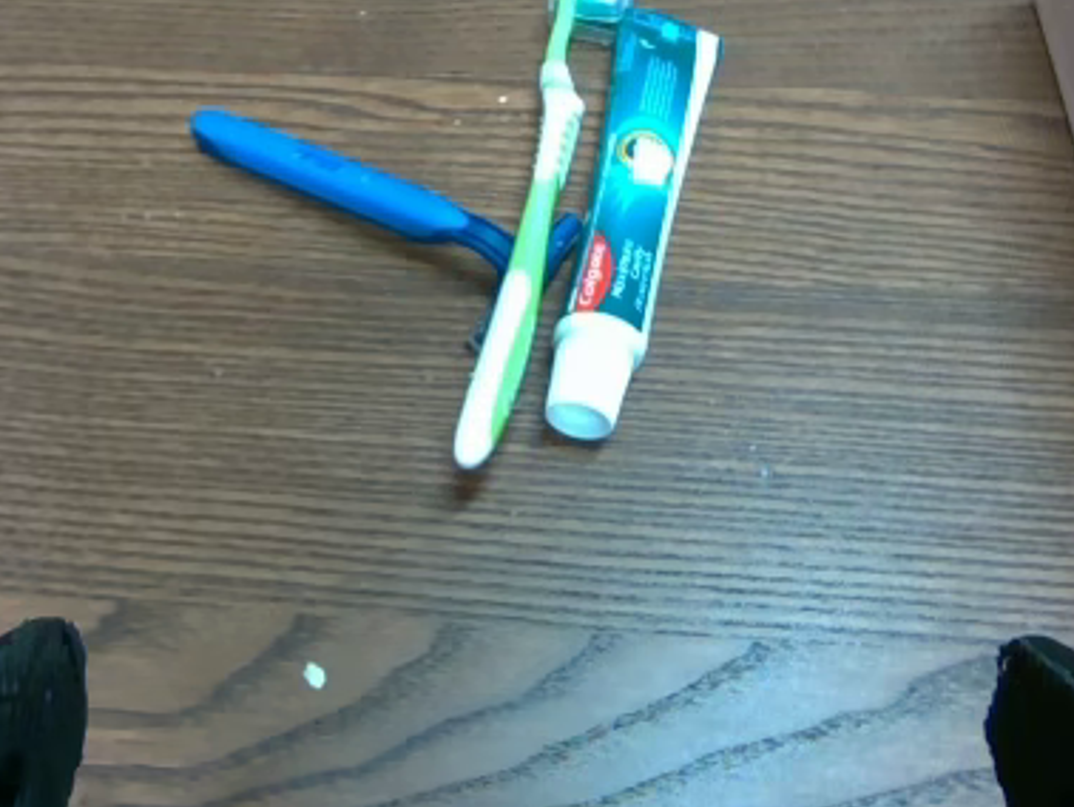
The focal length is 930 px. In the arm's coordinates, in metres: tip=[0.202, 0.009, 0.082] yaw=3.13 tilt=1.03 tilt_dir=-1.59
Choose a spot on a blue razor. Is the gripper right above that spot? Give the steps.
Blue razor: at (345, 180)
Spot straight below the gripper: (533, 787)
Gap right in the picture ≈ -0.051 m
Gap up in the picture ≈ 0.138 m
Picture right, in the arm's axes = (cos(yaw), sin(yaw)) = (cos(3.13), sin(3.13)) = (-1.000, 0.012)
Picture up, in the arm's axes = (-sin(yaw), cos(yaw)) = (-0.012, -1.000)
Move = gap right · picture right + gap up · picture up = -0.051 · (-1.000, 0.012) + 0.138 · (-0.012, -1.000) = (0.049, -0.139) m
Target = tip + move = (0.202, 0.009) + (0.049, -0.139) = (0.251, -0.130) m
Distance to move = √(0.049² + (-0.139)²) = 0.147 m
Lined up (within 0.02 m)? 0.147 ≥ 0.02, so no
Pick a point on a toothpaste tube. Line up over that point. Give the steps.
Toothpaste tube: at (623, 211)
Spot straight below the gripper: (533, 787)
Gap right in the picture ≈ 0.020 m
Gap up in the picture ≈ 0.125 m
Picture right, in the arm's axes = (cos(yaw), sin(yaw)) = (cos(3.13), sin(3.13)) = (-1.000, 0.012)
Picture up, in the arm's axes = (-sin(yaw), cos(yaw)) = (-0.012, -1.000)
Move = gap right · picture right + gap up · picture up = 0.020 · (-1.000, 0.012) + 0.125 · (-0.012, -1.000) = (-0.022, -0.125) m
Target = tip + move = (0.202, 0.009) + (-0.022, -0.125) = (0.180, -0.116) m
Distance to move = √((-0.022)² + (-0.125)²) = 0.127 m
Lined up before moving (within 0.02 m)? 0.127 ≥ 0.02, so no
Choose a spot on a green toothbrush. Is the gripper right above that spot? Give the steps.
Green toothbrush: at (529, 225)
Spot straight below the gripper: (533, 787)
Gap right in the picture ≈ -0.003 m
Gap up in the picture ≈ 0.122 m
Picture right, in the arm's axes = (cos(yaw), sin(yaw)) = (cos(3.13), sin(3.13)) = (-1.000, 0.012)
Picture up, in the arm's axes = (-sin(yaw), cos(yaw)) = (-0.012, -1.000)
Move = gap right · picture right + gap up · picture up = -0.003 · (-1.000, 0.012) + 0.122 · (-0.012, -1.000) = (0.002, -0.122) m
Target = tip + move = (0.202, 0.009) + (0.002, -0.122) = (0.204, -0.113) m
Distance to move = √(0.002² + (-0.122)²) = 0.122 m
Lined up (within 0.02 m)? 0.122 ≥ 0.02, so no
